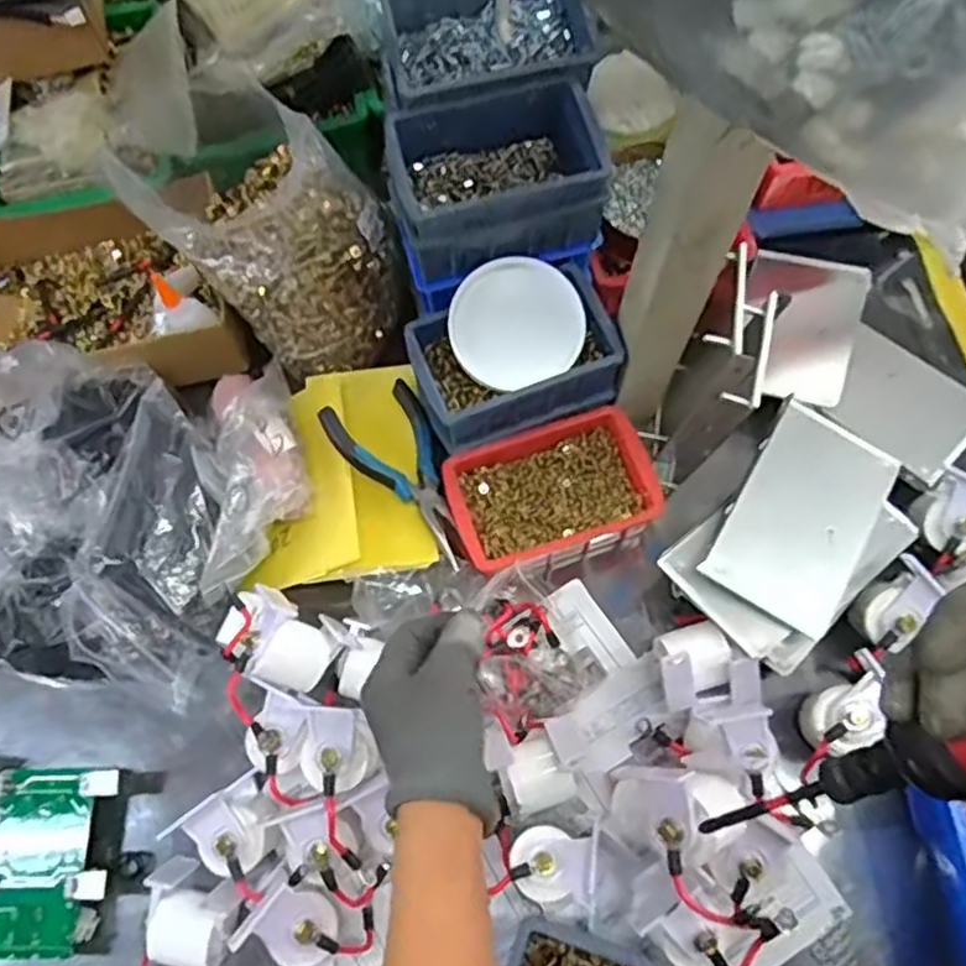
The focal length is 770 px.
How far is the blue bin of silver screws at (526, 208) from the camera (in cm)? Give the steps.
Opposite edges: (392, 204), (609, 157)
Actual span: about 16.3 cm
Apparent span = sqrt((609 - 392)^2 + (204 - 157)^2) = 222 px
Depth = focal length * actual span / apparent span = 770 * 16.3 / 222 = 56.5 cm
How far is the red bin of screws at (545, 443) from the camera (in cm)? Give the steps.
Opposite edges: (452, 520), (650, 457)
Actual span: about 16.0 cm
Apparent span = sqrt((650 - 452)^2 + (520 - 457)^2) = 208 px
Depth = focal length * actual span / apparent span = 770 * 16.0 / 208 = 59.2 cm
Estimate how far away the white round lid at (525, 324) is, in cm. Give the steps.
Opposite edges: (447, 324), (586, 324)
Actual span: about 10.3 cm
Apparent span = 586 - 447 = 139 px
Depth = focal length * actual span / apparent span = 770 * 10.3 / 139 = 57.1 cm
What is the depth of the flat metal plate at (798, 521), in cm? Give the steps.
Opposite edges: (853, 435), (757, 609)
Actual span: about 13.7 cm
Apparent span = sqrt((853 - 757)^2 + (609 - 435)^2) = 199 px
Depth = focal length * actual span / apparent span = 770 * 13.7 / 199 = 53.0 cm
